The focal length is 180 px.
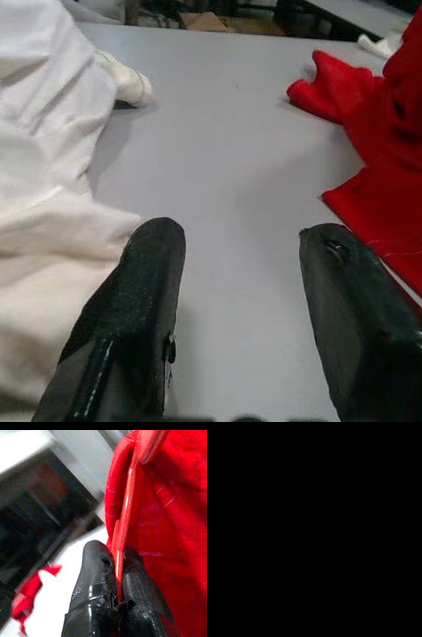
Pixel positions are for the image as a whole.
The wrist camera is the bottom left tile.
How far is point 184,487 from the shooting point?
0.115m

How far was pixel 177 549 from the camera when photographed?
0.395 ft

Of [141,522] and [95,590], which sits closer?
[95,590]

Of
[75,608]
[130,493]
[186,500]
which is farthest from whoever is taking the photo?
[186,500]

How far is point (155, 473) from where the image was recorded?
0.113 m

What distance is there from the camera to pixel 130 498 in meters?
0.081

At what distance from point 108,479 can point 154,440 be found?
0.034m

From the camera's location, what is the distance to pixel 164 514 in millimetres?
118

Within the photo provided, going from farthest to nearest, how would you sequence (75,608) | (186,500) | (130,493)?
(186,500) > (130,493) > (75,608)

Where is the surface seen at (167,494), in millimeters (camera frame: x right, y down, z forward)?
(41, -25, 116)

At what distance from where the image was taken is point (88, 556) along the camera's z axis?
0.236 ft

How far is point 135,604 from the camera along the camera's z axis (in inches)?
2.42

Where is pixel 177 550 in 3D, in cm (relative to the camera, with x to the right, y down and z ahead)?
(5.0, 1.1, 12.0)

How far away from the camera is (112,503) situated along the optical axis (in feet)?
0.324

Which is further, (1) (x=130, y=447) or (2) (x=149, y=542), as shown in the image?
(2) (x=149, y=542)

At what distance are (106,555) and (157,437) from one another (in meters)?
0.050

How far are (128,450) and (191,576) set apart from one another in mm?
91

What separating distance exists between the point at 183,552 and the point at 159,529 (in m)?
0.023

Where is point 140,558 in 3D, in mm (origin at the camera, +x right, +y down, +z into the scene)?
(17, 11, 83)

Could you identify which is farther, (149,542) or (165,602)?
(149,542)

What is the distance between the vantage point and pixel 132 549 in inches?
3.49

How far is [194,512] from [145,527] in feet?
0.109

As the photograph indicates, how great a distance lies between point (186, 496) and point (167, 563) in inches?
1.82
